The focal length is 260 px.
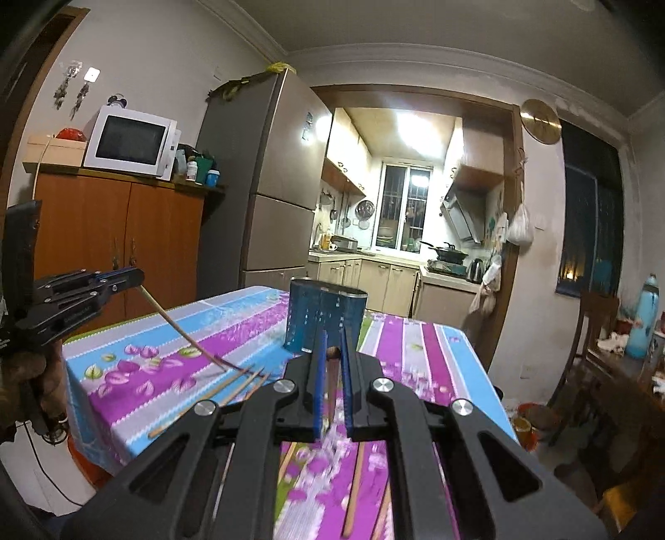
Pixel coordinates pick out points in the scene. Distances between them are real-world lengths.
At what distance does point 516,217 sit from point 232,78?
81.62 inches

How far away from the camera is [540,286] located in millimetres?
1227

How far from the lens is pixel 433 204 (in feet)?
11.423

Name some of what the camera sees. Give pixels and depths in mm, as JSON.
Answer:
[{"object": "cloth", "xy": [156, 335], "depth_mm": 413}]

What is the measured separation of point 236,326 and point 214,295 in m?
0.727

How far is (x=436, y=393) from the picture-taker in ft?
1.265

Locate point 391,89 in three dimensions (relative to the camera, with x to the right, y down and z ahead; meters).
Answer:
(0.402, -1.299, 1.412)

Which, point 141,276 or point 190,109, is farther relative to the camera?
point 190,109

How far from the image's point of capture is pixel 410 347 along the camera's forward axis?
0.589 metres

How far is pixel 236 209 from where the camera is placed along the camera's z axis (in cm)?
109.5

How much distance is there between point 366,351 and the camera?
0.540 m

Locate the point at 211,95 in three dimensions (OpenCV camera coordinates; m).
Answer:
(-0.770, -1.125, 1.171)

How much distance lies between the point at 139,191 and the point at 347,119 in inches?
90.01

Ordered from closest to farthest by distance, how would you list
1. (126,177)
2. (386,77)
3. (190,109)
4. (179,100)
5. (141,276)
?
(141,276)
(126,177)
(179,100)
(190,109)
(386,77)

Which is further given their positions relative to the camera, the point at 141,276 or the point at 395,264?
the point at 395,264

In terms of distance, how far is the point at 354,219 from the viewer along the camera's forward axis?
3756mm

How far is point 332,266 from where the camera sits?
90.04 inches

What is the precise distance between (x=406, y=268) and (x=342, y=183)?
1.353 metres
